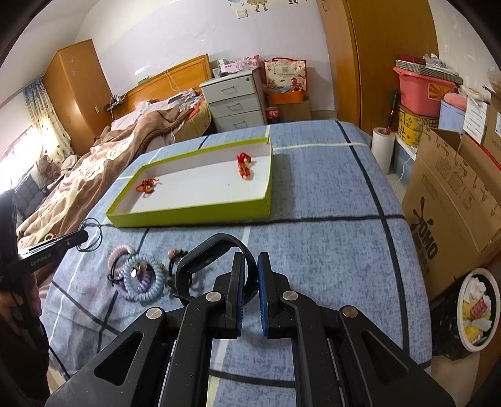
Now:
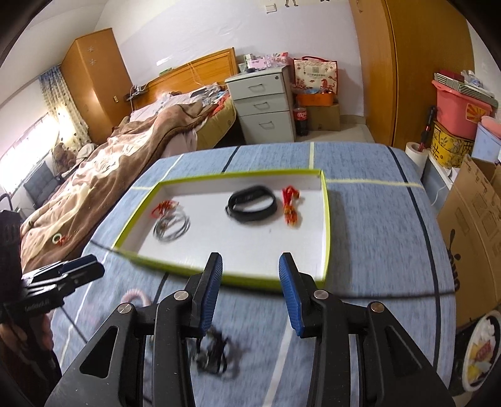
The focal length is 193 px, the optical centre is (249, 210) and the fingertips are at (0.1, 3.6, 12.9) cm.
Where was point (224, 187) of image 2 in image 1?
[194, 162]
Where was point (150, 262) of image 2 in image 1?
[135, 219]
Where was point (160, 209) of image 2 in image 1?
[143, 186]
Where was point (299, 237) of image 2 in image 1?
[250, 184]
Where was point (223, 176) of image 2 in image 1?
[193, 153]
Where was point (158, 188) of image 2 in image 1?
[142, 170]
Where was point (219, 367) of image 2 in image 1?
[187, 289]
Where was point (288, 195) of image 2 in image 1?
[242, 158]
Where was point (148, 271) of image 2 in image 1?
[133, 230]
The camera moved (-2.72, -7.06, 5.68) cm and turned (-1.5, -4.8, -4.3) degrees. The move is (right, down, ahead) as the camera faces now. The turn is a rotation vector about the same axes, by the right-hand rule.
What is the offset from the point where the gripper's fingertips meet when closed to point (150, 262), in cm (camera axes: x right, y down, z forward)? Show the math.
In image 1: (135, 219)
Lens distortion: too large to triangulate
Depth by eye ≈ 20.8 cm
Right of the camera ≈ -12.1 cm
Down from the camera ≈ 6.4 cm
Offset = (right, down, depth) - fingertips = (-12.1, 6.4, 20.8) - (0.1, 3.6, 12.9) = (-12.2, 2.8, 7.9) cm
Between the fingers? no
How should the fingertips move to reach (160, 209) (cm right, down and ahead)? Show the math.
In image 1: (143, 186)
Lens distortion: too large to triangulate
Depth by eye ≈ 29.2 cm
Right of the camera ≈ -14.5 cm
Down from the camera ≈ -0.1 cm
Offset = (right, down, depth) - fingertips = (-14.5, -0.1, 29.2) - (0.1, 3.6, 12.9) = (-14.6, -3.7, 16.3) cm
Between the fingers? no
